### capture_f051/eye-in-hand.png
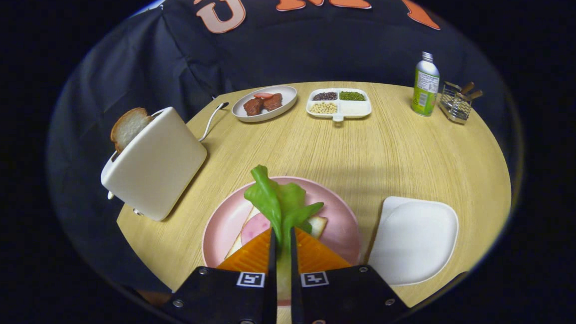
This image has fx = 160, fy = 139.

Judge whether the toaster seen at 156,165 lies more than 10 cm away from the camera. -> Yes
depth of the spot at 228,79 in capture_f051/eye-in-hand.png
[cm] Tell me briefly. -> 81.4 cm.
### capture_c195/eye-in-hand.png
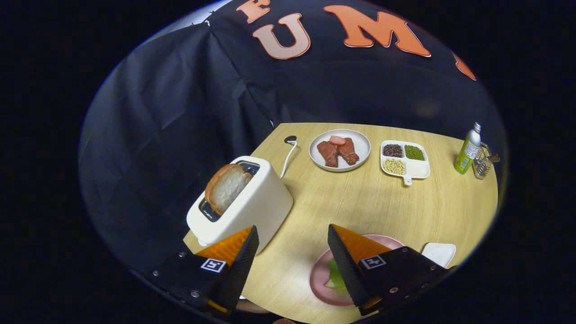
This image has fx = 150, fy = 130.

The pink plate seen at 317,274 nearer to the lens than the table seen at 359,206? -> Yes
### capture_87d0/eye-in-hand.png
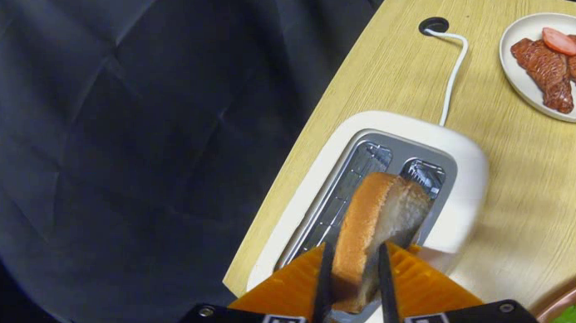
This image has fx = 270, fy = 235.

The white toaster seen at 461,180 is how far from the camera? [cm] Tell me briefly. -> Roughly 12.9 cm.
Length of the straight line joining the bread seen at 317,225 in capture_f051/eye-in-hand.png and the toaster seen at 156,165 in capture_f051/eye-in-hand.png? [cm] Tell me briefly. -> They're about 28.2 cm apart.
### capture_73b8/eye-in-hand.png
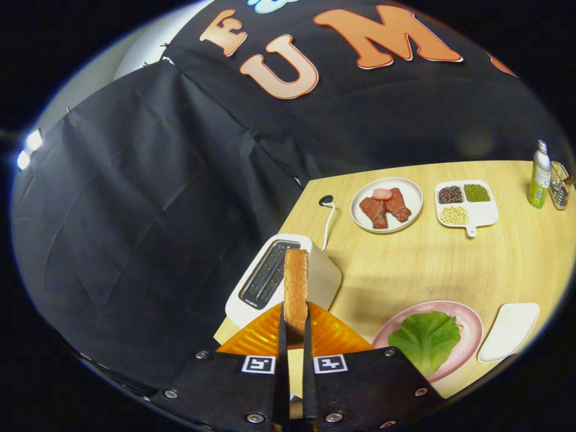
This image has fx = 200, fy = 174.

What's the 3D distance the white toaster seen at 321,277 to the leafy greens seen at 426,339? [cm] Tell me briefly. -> Approximately 23.2 cm.
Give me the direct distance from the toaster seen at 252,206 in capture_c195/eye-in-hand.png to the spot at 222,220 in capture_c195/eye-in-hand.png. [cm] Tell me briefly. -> approx 5.7 cm
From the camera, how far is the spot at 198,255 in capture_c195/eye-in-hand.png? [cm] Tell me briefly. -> That's 6.5 cm.
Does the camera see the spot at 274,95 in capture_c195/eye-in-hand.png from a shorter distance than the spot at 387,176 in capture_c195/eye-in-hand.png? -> No
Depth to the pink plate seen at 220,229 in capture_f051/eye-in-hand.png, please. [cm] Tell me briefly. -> That's 20.6 cm.
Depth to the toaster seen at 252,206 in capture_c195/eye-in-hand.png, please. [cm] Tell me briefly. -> Looks like 23.0 cm.
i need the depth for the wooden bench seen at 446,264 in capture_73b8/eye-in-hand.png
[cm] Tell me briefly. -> Depth: 27.9 cm.
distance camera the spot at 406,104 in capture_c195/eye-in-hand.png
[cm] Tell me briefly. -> Somewhere near 43.1 cm.
